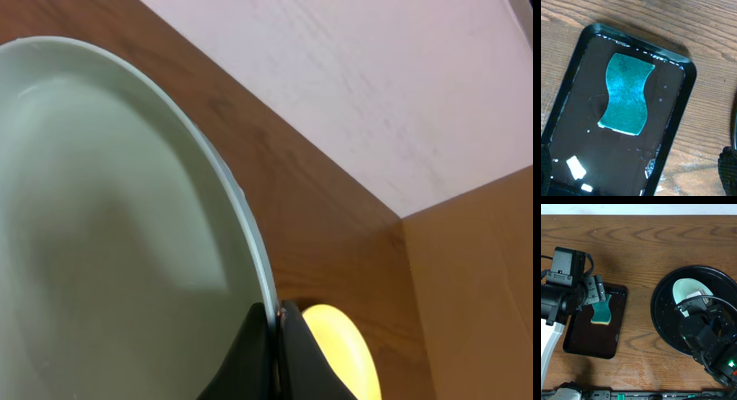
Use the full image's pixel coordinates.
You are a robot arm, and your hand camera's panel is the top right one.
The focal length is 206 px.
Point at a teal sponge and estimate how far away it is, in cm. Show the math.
Position in the image: (627, 93)
Edges: (620, 132), (632, 56)
Size in the image = √((632 − 620)² + (132 − 56)²) = 77 px
True size ≈ 11.6 cm
Distance = focal length × true size / size in the image = 206 × 11.6 / 77 = 31.0 cm
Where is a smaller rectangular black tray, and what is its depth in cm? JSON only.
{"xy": [567, 97], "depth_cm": 32.9}
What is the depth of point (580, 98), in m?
0.332
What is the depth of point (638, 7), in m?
0.348
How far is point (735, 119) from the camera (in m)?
0.348
